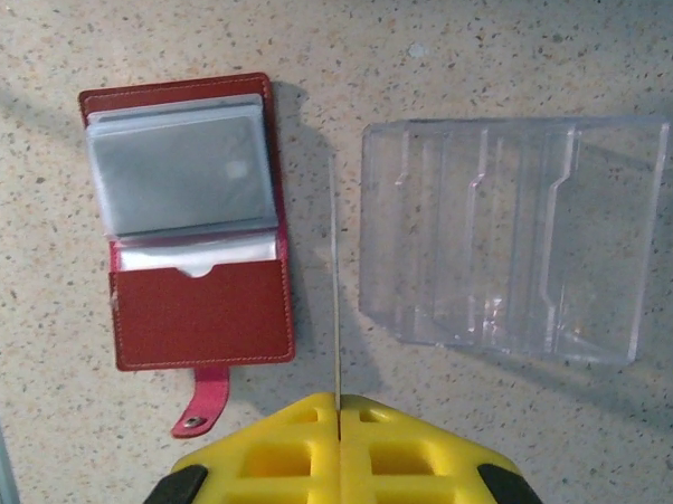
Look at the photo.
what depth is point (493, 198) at 23.8 centimeters.
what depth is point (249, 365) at 26.4 centimeters.
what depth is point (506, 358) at 25.4 centimeters.
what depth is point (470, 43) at 22.5 centimeters.
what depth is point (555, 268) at 24.3 centimeters.
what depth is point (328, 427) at 7.4 centimeters.
